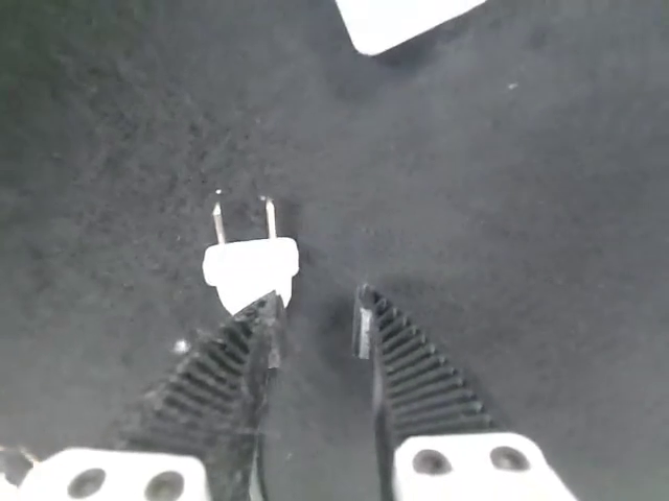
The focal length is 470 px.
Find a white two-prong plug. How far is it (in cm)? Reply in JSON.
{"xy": [249, 267], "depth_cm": 13.3}
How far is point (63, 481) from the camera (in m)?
0.070
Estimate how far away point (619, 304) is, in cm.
14.7
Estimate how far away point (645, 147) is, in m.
0.129
